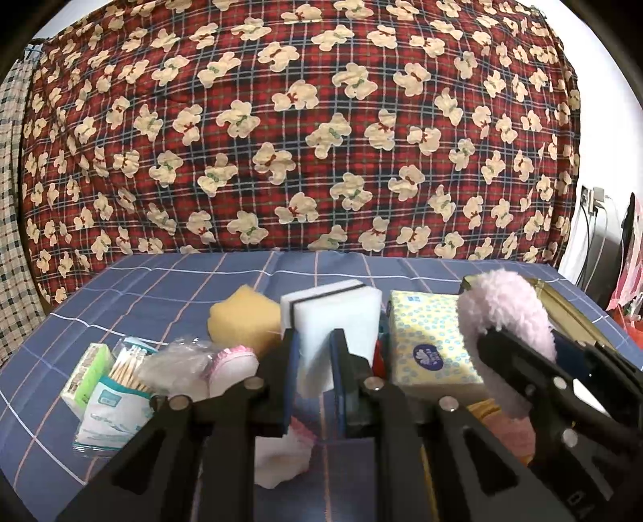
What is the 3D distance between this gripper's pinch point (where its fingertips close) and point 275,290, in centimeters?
22.2

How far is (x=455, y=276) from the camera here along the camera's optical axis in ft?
1.369

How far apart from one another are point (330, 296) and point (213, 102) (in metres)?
0.406

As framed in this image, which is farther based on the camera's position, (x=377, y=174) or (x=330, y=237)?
(x=330, y=237)

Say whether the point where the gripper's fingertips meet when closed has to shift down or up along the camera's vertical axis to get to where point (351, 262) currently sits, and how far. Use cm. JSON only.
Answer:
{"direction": "up", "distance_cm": 5.8}

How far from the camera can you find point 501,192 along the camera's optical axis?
42.7 cm

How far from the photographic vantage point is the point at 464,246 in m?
0.493

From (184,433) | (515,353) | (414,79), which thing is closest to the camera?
(184,433)

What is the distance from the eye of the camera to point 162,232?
1.471ft

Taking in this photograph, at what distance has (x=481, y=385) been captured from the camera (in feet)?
0.435

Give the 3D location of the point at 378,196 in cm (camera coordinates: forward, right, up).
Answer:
(42.8, 11.8, 14.3)

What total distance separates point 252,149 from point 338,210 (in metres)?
0.187

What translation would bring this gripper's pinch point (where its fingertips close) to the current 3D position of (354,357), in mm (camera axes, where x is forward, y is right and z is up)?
(-33, 17, 0)

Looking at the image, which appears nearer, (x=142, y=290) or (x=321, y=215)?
(x=142, y=290)

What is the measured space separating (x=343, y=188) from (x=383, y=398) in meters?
0.396

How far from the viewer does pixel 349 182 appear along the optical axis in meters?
0.409

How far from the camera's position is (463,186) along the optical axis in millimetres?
429

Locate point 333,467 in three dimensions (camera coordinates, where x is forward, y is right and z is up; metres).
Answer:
(0.129, 0.013, -0.131)

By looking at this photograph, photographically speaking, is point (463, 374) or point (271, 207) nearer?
point (463, 374)

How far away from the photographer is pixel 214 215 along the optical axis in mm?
423

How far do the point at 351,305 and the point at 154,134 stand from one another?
46.8 centimetres

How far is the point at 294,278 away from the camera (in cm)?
37.9

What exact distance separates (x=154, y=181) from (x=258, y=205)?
21.7cm

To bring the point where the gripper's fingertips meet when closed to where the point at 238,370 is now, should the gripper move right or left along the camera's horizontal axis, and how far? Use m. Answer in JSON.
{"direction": "left", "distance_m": 0.050}

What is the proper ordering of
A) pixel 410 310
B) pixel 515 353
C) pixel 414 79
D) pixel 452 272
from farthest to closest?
pixel 452 272
pixel 414 79
pixel 410 310
pixel 515 353

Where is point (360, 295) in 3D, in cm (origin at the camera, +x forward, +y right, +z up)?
(13.1, 2.5, -1.1)

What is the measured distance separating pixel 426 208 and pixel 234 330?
0.426 meters
